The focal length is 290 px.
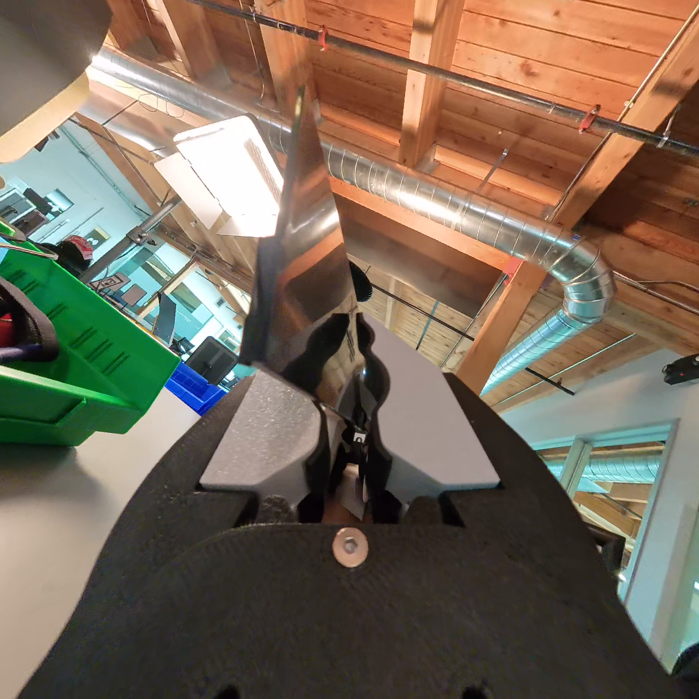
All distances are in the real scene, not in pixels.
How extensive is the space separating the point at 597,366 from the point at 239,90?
4.78 metres

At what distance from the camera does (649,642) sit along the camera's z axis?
4.454 feet

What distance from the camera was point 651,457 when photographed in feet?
8.79

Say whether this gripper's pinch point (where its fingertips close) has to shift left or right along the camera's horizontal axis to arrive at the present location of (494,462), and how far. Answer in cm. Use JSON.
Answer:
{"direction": "right", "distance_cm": 3.3}

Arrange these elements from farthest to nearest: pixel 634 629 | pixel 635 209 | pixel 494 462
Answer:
1. pixel 635 209
2. pixel 494 462
3. pixel 634 629

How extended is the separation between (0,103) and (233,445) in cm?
67.9

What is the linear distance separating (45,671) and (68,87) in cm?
75.3

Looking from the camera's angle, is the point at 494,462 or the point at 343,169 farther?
the point at 343,169

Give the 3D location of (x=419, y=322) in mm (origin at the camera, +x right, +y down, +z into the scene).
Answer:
(1158, -442, 4844)

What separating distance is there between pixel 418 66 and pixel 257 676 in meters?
2.30

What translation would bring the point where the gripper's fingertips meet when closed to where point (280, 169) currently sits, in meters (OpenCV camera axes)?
(-0.151, -0.377, 0.489)

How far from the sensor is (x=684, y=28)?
53.06 inches

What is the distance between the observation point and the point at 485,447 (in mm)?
71

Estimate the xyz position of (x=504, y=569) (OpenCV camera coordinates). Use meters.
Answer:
(0.025, 0.035, 0.047)

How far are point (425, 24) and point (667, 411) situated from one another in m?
2.86

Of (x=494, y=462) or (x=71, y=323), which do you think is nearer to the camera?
(x=494, y=462)

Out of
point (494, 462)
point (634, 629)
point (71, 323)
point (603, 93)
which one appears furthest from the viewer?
point (603, 93)

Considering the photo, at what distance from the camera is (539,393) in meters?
3.99

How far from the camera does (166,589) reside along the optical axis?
0.05 meters

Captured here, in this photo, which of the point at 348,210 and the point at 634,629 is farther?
the point at 348,210

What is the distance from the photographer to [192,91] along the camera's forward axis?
2594mm

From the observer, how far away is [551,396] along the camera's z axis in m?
3.78

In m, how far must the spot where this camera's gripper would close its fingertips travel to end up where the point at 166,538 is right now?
0.12

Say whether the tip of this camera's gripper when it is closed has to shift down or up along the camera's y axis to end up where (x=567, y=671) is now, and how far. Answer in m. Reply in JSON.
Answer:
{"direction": "down", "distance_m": 0.058}

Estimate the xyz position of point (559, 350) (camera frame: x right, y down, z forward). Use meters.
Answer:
(2.497, 0.015, 3.494)

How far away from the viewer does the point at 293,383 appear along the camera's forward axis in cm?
8.0

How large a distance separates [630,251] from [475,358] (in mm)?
1442
